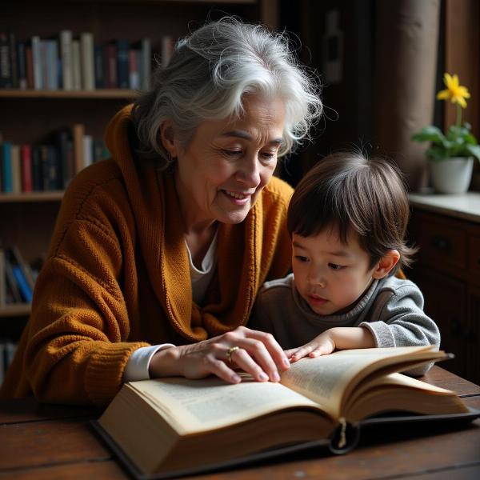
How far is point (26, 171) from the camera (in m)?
3.314
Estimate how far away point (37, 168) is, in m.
3.332
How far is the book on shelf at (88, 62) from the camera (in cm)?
331.6
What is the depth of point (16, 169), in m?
3.293
